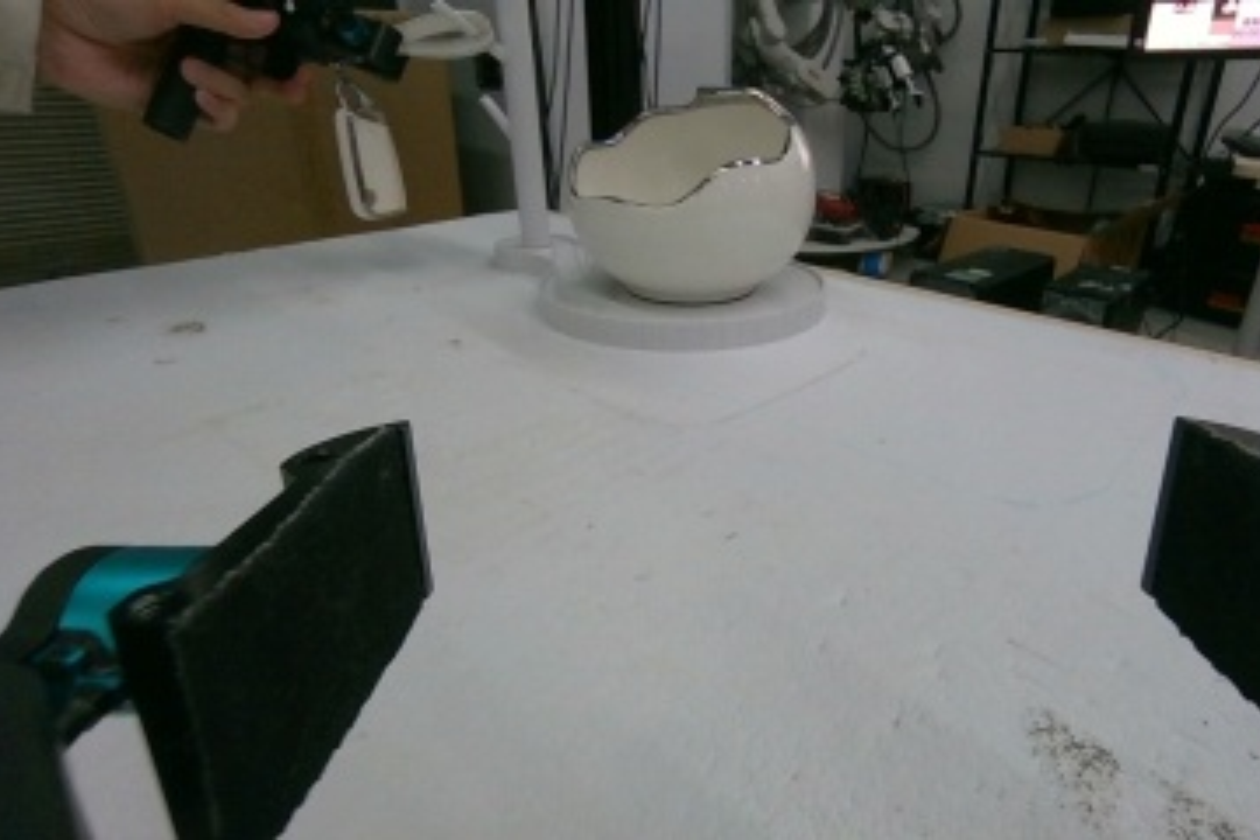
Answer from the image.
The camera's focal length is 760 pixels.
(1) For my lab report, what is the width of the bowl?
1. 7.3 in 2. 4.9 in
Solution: 2
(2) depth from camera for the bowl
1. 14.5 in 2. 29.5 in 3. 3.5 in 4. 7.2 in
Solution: 1
